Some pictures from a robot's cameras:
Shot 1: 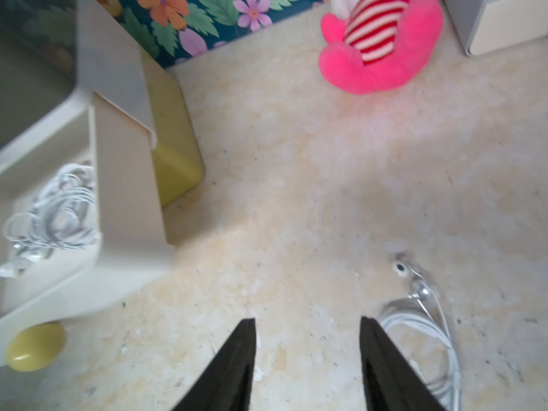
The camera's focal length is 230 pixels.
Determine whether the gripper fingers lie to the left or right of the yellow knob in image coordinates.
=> Right
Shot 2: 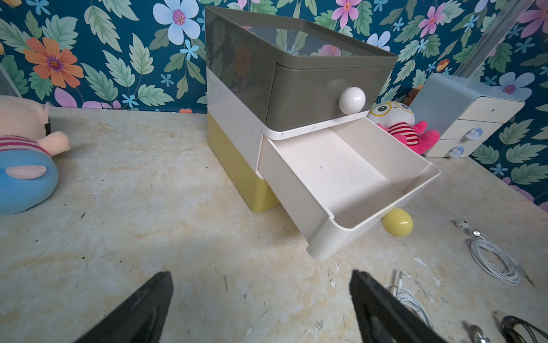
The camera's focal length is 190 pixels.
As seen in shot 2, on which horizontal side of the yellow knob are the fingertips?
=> Left
